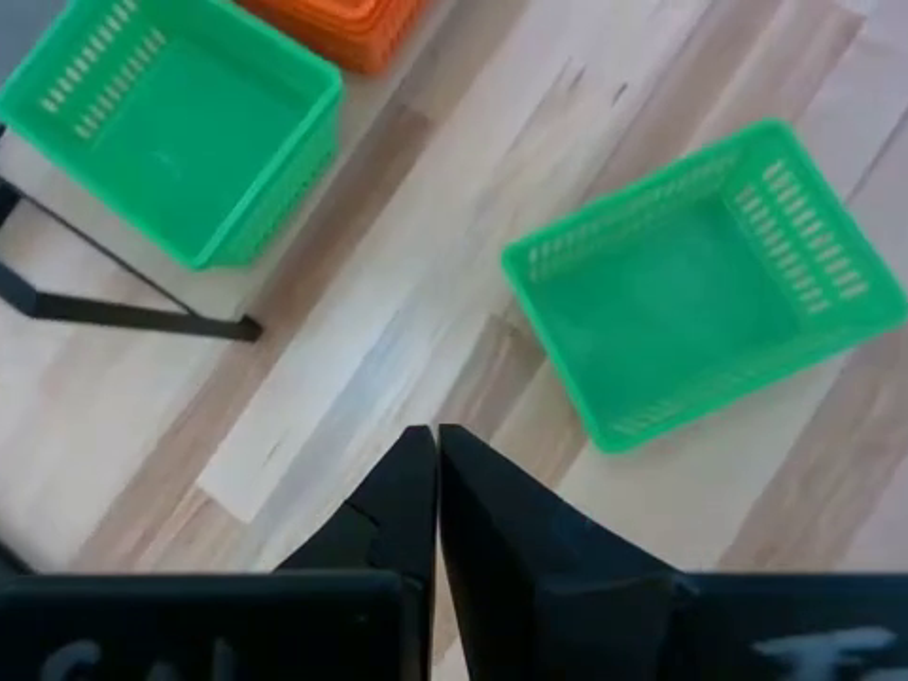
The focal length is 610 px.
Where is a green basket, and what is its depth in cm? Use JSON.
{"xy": [712, 280], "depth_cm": 34.3}
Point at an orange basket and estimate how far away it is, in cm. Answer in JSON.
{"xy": [354, 29], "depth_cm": 28.0}
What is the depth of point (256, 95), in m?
0.344
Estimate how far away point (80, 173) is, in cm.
29.2
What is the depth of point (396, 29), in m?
0.314
